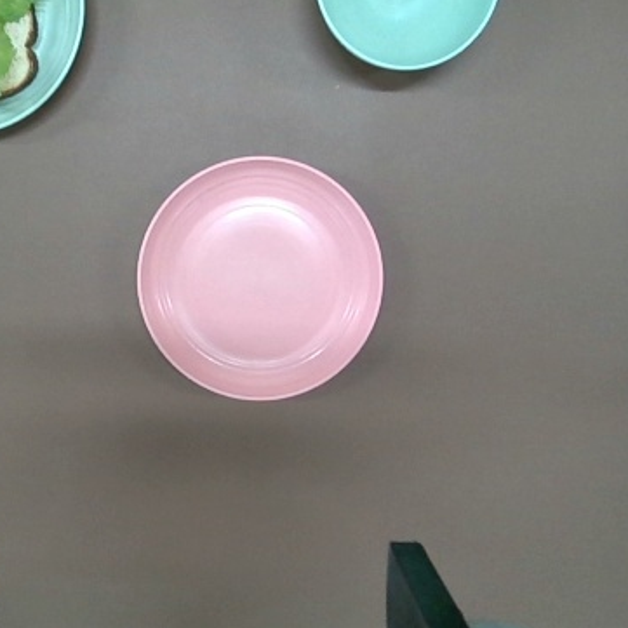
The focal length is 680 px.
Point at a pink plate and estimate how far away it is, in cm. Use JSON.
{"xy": [261, 275], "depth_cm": 56.3}
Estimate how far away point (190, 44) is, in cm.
53.9
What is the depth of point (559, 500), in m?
0.59
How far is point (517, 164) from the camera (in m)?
0.55
